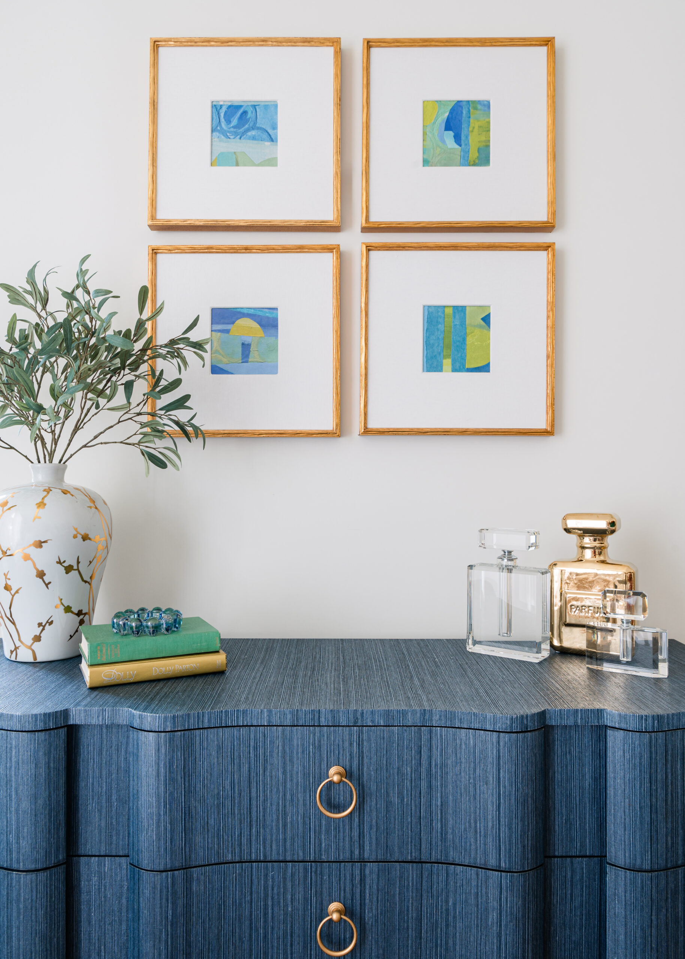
Hey, how wide's the clear crystal perfume bottle at (509, 599) in cm? Round it. Spell it out.
=> thirteen centimetres
How do the gold hardcover book at (151, 669) and the curved dresser drawer at (386, 781) compare in size? Which is bigger?
=> the curved dresser drawer
How broad is the gold perfume bottle at (584, 580) in cm? Round it. Spell it out.
=> fourteen centimetres
